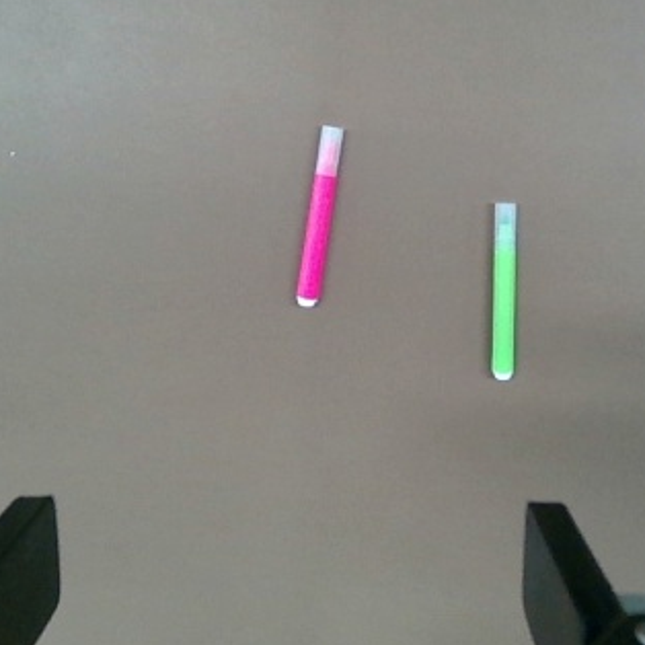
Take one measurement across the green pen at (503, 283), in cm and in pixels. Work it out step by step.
Actual size ≈ 13.2 cm
Endpoints: (502, 379), (505, 202)
Size in the image = sqrt((505 - 502)^2 + (379 - 202)^2) = 177 px
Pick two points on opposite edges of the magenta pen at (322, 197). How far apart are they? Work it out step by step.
Actual size ≈ 13.3 cm
Endpoints: (307, 307), (332, 128)
Size in the image = sqrt((332 - 307)^2 + (307 - 128)^2) = 181 px
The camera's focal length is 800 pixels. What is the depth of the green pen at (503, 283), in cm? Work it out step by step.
Depth = focal length * actual size / size in the image = 800 * 13.2 / 177 = 59.7 cm
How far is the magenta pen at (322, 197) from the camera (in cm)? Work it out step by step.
Depth = focal length * actual size / size in the image = 800 * 13.3 / 181 = 58.8 cm
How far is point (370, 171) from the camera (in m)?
0.585
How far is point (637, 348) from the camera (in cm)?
59.8
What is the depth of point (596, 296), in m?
0.594
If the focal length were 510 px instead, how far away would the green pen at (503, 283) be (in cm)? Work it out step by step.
Depth = focal length * actual size / size in the image = 510 * 13.2 / 177 = 38.0 cm
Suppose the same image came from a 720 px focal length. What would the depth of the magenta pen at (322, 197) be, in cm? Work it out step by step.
Depth = focal length * actual size / size in the image = 720 * 13.3 / 181 = 52.9 cm
